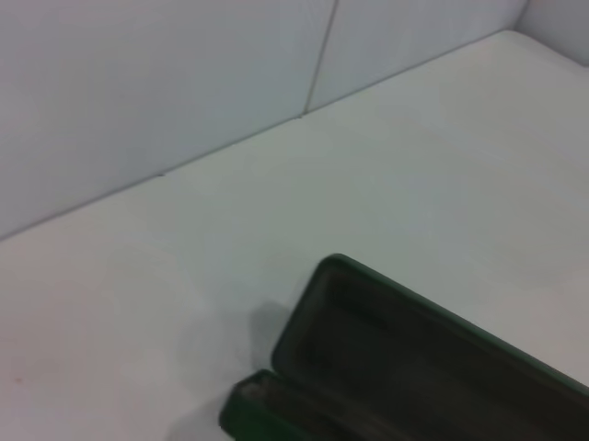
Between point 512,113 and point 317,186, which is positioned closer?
point 317,186

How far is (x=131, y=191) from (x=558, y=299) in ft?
0.90

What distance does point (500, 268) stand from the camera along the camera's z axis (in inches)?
14.38

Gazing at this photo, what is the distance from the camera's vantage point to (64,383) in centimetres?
24.9

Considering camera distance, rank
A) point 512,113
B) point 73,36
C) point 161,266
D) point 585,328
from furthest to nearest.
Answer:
point 512,113 > point 585,328 > point 161,266 > point 73,36

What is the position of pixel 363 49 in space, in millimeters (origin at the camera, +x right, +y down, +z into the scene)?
(59, -136, 439)

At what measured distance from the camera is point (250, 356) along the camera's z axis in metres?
0.28

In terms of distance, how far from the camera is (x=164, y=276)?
0.987 ft

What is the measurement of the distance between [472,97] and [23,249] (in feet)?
1.32

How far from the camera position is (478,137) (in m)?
0.47

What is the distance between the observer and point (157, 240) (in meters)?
0.32

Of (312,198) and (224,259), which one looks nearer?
(224,259)

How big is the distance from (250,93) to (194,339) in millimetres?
168

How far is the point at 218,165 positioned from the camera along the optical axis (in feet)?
1.22

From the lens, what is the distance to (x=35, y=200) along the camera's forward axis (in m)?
0.29

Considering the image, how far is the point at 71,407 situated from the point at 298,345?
102 mm

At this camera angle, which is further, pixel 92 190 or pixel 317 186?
pixel 317 186

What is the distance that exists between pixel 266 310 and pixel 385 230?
108mm

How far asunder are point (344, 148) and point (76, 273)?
0.704 ft

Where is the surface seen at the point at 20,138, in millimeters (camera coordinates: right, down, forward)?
(-121, -39, 257)

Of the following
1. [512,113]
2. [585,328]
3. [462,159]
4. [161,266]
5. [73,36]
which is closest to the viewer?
[73,36]

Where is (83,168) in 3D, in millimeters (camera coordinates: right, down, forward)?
(-109, -29, 299)

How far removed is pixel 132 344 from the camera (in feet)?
0.88
